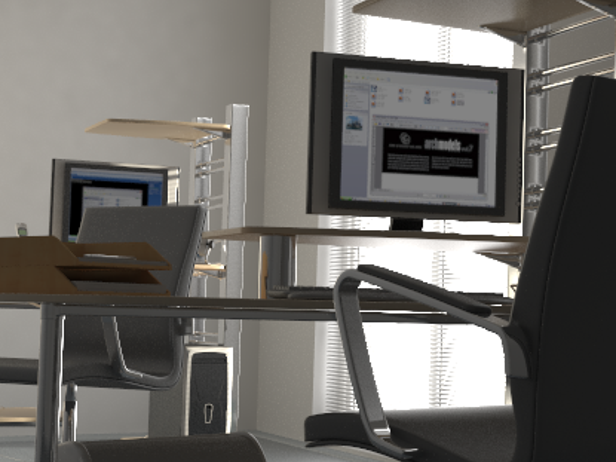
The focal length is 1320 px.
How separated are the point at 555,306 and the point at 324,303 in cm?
63

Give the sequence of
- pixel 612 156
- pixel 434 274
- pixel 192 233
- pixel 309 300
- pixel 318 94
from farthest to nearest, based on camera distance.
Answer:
pixel 434 274
pixel 192 233
pixel 318 94
pixel 309 300
pixel 612 156

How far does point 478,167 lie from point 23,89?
4494 millimetres

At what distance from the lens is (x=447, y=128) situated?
3094 millimetres

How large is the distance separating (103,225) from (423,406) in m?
1.90

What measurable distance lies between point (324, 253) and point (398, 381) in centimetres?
89

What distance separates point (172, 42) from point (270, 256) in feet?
15.7

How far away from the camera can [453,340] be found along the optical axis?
5.85 meters

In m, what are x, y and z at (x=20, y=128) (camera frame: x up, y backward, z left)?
(0.53, -7.13, 1.48)

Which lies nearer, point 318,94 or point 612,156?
point 612,156

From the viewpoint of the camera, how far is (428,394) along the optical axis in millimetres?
6049

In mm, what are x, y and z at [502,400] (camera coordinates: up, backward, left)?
(-707, -5438, -809)

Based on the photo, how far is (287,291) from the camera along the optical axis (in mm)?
2507

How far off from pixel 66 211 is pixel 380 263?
1530 millimetres

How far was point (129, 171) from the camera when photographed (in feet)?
18.6

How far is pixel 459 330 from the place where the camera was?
5552mm

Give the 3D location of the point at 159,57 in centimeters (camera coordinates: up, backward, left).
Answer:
(96, -743, 80)

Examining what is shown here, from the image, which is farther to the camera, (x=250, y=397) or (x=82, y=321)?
(x=250, y=397)

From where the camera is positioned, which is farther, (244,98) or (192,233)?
(244,98)

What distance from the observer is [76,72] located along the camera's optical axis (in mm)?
7252

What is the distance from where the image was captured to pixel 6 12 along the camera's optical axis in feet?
23.4

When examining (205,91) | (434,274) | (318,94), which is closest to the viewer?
(318,94)

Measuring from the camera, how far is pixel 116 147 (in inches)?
288
